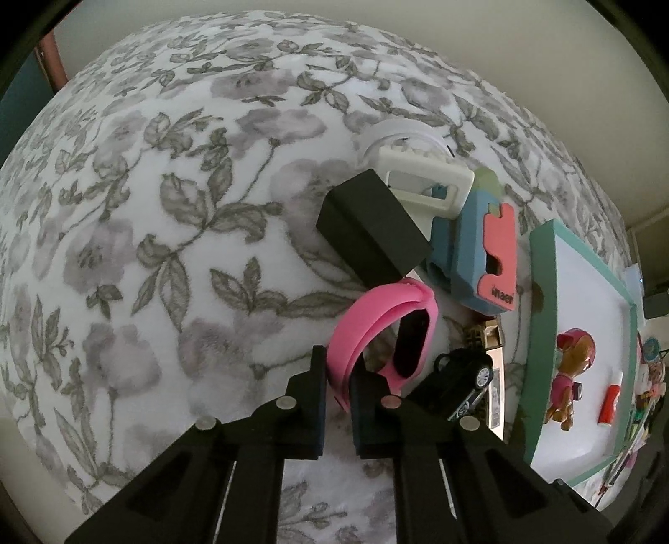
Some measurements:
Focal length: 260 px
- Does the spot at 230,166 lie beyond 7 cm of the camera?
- yep
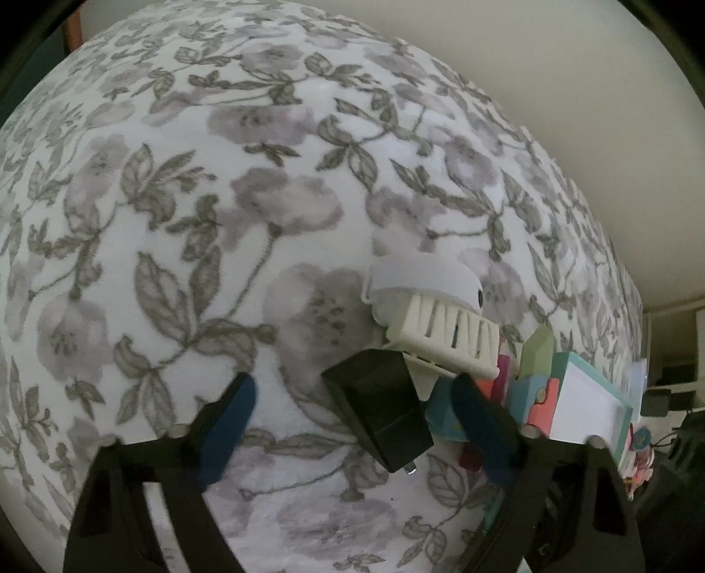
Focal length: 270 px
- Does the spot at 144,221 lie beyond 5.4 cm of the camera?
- yep
